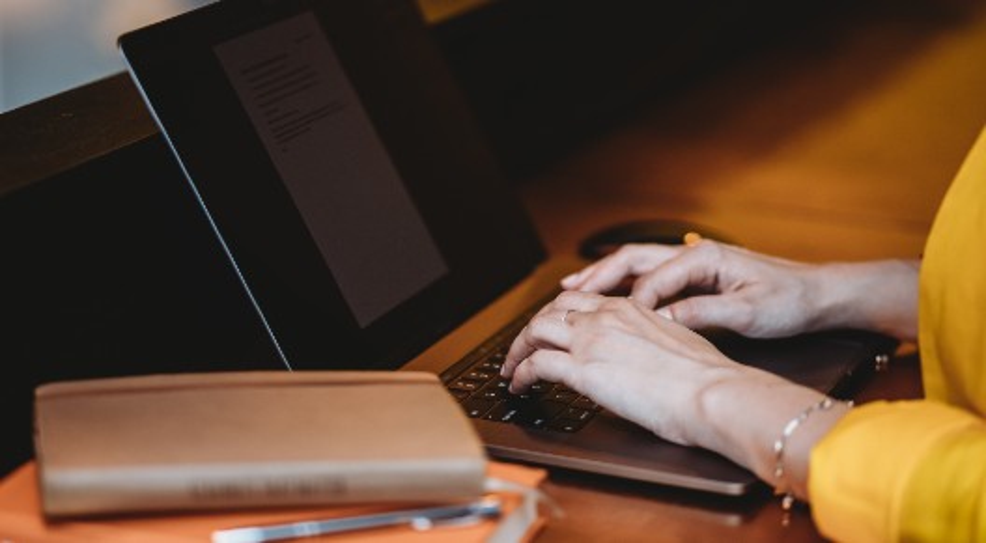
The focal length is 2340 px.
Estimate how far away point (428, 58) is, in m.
1.456
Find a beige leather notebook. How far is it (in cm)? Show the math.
Location: (253, 443)
Opposite edges: (36, 443), (477, 439)
Size in the image = sqrt((477 - 36)**2 + (443 - 439)**2) = 441 px
Physical size ~ 20.1 cm
Distance = focal length * physical size / size in the image = 2340 * 20.1 / 441 = 106.7 cm
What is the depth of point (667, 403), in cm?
119.9
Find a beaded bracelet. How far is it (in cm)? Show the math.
Location: (783, 446)
Opposite edges: (775, 493), (826, 396)
Size in the image = sqrt((826 - 775)**2 + (493 - 396)**2) = 110 px
Physical size ~ 5.5 cm
Distance = focal length * physical size / size in the image = 2340 * 5.5 / 110 = 117.0 cm
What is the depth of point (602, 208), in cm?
167.6
